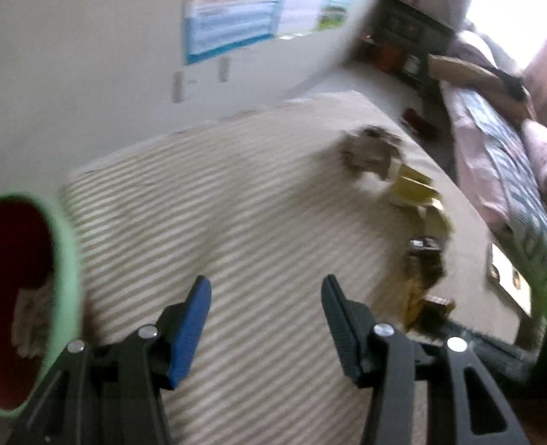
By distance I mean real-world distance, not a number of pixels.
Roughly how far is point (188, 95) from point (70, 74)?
0.351 m

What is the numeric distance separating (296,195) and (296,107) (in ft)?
0.604

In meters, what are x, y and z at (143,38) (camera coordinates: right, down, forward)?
(-0.249, -0.353, 0.357)

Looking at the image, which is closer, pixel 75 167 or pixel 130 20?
pixel 130 20

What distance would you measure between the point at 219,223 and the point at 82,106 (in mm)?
372

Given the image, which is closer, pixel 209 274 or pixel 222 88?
pixel 209 274

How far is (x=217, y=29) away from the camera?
50.5 cm

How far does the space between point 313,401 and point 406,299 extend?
131 millimetres

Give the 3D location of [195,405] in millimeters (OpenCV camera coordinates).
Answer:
(-59, 142, 157)

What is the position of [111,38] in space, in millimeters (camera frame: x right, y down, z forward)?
(-281, -319, 297)

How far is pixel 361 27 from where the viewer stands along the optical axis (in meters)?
1.473

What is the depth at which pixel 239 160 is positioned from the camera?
0.296 meters

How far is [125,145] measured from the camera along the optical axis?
506 mm

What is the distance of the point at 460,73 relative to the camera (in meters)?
0.949

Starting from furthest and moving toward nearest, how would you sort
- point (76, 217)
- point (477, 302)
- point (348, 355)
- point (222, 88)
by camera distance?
point (222, 88) > point (477, 302) > point (76, 217) > point (348, 355)

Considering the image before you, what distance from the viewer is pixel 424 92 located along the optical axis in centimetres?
178.7

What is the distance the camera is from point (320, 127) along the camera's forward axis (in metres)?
0.368

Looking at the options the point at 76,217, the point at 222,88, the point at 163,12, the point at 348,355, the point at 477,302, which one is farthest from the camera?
the point at 222,88

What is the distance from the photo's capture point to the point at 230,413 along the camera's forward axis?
0.523ft

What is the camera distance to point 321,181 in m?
0.307

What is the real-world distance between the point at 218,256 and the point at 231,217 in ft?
0.144

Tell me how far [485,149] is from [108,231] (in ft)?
2.736

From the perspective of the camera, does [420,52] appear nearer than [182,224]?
No
